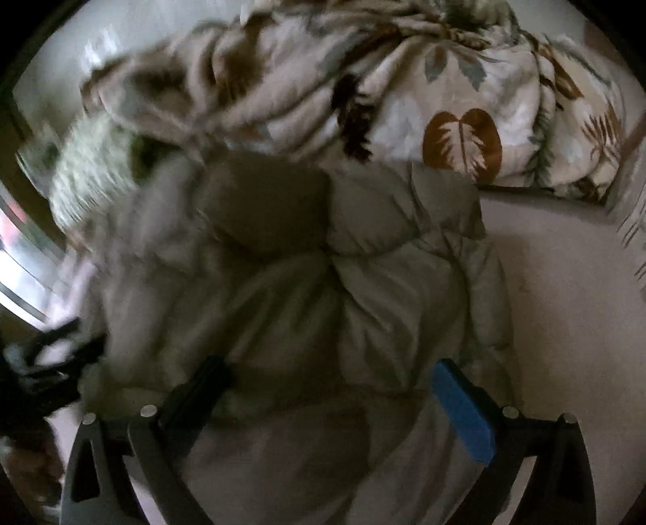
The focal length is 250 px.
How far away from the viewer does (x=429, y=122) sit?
0.245 meters

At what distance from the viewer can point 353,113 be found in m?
0.252

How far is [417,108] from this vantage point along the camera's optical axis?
23.9cm

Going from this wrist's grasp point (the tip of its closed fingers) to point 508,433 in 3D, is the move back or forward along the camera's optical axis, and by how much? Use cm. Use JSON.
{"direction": "back", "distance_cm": 7.8}

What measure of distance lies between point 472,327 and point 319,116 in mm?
280

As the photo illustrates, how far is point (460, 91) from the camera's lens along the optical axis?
210mm

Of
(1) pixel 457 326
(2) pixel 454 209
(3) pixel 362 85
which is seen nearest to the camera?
(1) pixel 457 326

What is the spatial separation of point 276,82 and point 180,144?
0.160 metres

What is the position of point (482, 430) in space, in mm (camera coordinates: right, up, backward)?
(51, -48, -59)

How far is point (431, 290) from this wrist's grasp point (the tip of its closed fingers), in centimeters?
7.2

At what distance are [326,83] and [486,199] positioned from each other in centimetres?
27.3

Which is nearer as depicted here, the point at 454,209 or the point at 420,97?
the point at 454,209

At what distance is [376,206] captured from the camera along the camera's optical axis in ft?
0.575

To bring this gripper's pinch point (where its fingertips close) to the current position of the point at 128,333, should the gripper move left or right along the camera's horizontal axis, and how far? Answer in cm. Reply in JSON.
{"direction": "left", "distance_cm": 13.1}

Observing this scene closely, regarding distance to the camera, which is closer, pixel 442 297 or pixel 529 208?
pixel 442 297

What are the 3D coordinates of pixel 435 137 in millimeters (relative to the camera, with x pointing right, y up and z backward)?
(137, 183, -254)

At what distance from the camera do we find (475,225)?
174mm

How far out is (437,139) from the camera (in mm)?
255

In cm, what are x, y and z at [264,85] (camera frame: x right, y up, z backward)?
(-8.3, 26.0, -24.5)

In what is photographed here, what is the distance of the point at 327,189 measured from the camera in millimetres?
193

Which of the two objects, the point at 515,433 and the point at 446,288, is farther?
the point at 446,288

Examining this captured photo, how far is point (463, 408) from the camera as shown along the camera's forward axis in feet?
0.245

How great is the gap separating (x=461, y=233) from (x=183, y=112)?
0.359 meters

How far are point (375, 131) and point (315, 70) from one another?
0.368 ft

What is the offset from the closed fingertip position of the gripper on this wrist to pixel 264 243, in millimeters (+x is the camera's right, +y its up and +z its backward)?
(-43, 63, -33)

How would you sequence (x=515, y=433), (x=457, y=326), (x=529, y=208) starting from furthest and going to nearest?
(x=529, y=208) > (x=457, y=326) > (x=515, y=433)

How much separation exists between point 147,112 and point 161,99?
0.091ft
